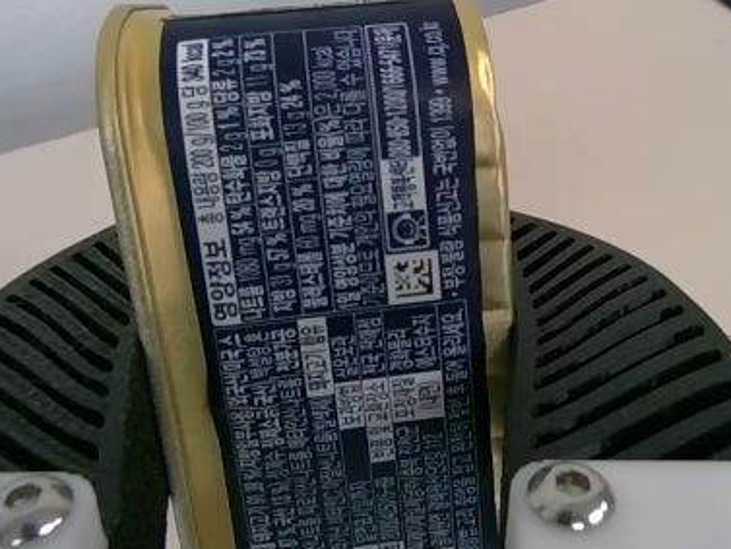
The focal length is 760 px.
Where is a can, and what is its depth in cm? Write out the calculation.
Position in the image: (334, 317)
Opposite edges: (140, 328), (511, 266)
Span in pixels = sqrt((511 - 140)**2 + (328 - 266)**2) = 376 px
True span ~ 4.7 cm
Distance from the camera = focal length * true span / span in pixels = 760 * 4.7 / 376 = 9.5 cm
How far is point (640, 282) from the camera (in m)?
0.105
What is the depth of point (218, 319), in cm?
9.4
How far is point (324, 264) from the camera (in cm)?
9.4
